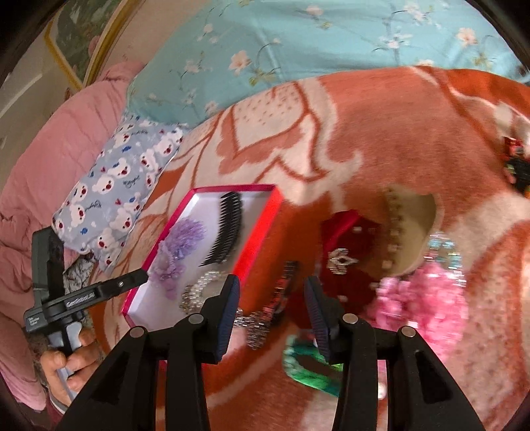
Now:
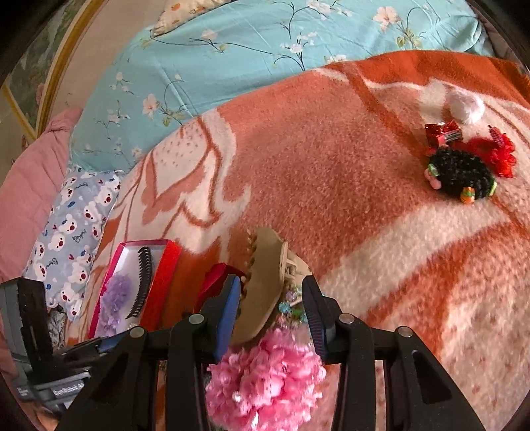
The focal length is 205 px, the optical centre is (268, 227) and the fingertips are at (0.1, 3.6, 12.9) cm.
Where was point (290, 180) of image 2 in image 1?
[404, 153]
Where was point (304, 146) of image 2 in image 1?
[413, 128]
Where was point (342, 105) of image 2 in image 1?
[437, 104]
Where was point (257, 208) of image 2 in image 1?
[373, 170]
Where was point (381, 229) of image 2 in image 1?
[482, 201]
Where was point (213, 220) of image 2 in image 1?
[318, 176]
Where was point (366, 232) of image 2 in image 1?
[473, 201]
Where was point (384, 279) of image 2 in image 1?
[488, 235]
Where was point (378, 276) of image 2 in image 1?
[484, 233]
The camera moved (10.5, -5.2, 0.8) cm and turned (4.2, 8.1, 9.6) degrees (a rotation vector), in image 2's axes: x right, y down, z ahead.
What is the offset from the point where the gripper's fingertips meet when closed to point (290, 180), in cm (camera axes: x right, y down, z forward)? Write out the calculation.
In image 1: (404, 153)
Lens distortion: too large to triangulate
Depth by eye ≈ 23.6 cm
Right of the camera = (x − centre x) × depth ÷ focal length = (290 − 268) × 23.6 ÷ 205 = 2.5 cm
Down from the camera = (y − centre y) × depth ÷ focal length = (180 − 227) × 23.6 ÷ 205 = -5.4 cm
Offset = (right, down, depth) − fingertips = (2.5, -5.4, 23.6) − (0.1, 3.6, 12.9) = (2.4, -9.0, 10.7) cm
Between the fingers? no
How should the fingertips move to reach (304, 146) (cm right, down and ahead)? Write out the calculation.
In image 1: (413, 128)
Lens distortion: too large to triangulate
Depth by eye ≈ 24.7 cm
Right of the camera ≈ 4.6 cm
Down from the camera ≈ -10.5 cm
Offset = (right, down, depth) − fingertips = (4.6, -10.5, 24.7) − (0.1, 3.6, 12.9) = (4.5, -14.1, 11.8) cm
Between the fingers? no
